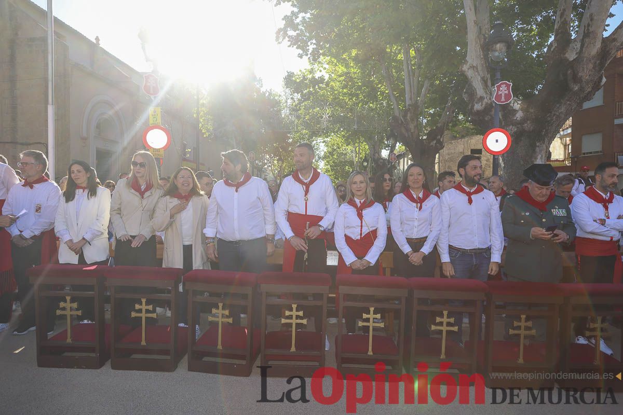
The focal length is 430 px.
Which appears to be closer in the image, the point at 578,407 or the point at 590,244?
the point at 578,407

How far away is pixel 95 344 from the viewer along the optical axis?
4.39 metres

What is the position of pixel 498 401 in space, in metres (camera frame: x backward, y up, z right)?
(-3.86, -1.75, 1.69)

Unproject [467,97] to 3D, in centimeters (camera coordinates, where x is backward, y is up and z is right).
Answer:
(-1159, 297, 422)

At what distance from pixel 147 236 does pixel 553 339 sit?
4.64m

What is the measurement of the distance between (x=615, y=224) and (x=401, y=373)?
3280 millimetres

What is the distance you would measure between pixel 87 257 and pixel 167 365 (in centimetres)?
201

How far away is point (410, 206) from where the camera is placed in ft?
16.7

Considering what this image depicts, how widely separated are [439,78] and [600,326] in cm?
1918

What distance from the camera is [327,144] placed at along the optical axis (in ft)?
174

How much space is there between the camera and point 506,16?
51.7ft

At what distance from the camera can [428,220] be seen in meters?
5.09

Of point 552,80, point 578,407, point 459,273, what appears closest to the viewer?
point 578,407

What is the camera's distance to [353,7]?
12.0 meters

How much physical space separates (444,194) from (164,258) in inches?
142

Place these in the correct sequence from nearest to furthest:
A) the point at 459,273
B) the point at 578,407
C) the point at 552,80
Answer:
the point at 578,407
the point at 459,273
the point at 552,80

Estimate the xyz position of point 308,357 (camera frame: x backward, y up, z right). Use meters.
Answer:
(-4.18, -1.47, -0.03)

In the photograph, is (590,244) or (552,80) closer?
(590,244)

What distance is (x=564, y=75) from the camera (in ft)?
34.2

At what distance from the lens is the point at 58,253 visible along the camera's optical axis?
5.45m

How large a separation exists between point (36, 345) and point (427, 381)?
13.9ft

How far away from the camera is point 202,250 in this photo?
18.4ft

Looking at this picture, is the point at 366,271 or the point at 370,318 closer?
the point at 370,318
